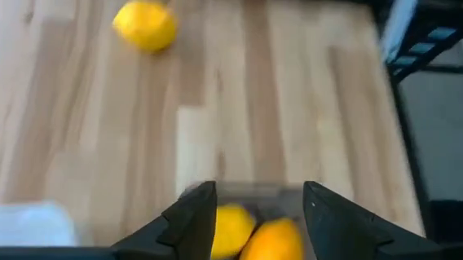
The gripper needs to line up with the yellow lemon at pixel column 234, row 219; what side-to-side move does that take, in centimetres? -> 1.5 centimetres left
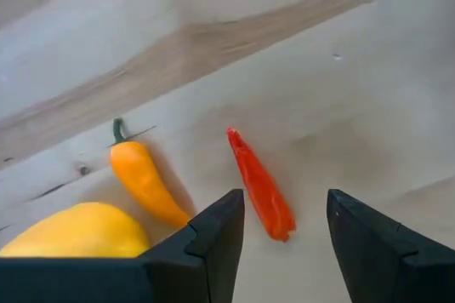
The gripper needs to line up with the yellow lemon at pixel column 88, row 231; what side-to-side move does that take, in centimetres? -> 8.3 centimetres left
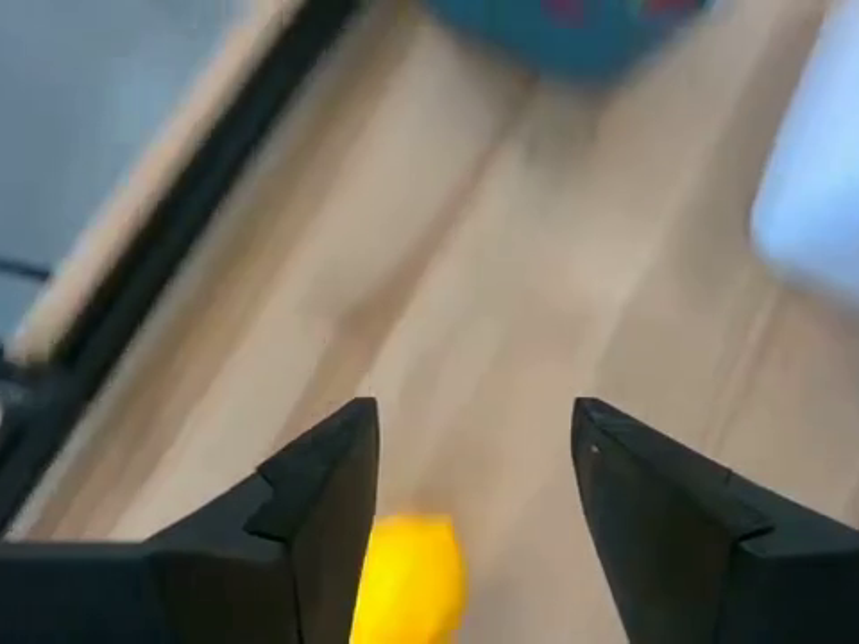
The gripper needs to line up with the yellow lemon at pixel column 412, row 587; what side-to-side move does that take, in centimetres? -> 1.7 centimetres left
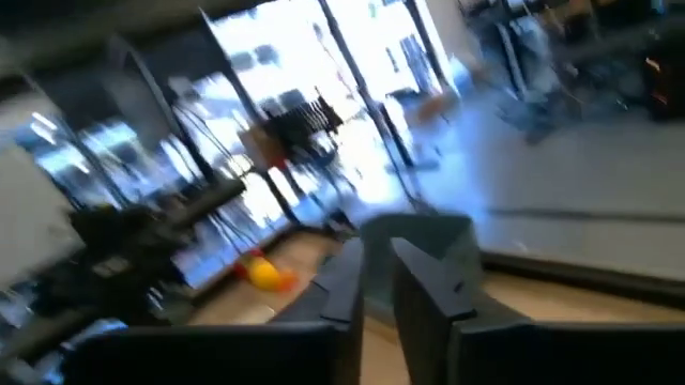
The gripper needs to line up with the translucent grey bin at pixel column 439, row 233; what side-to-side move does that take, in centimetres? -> 10.7 centimetres right
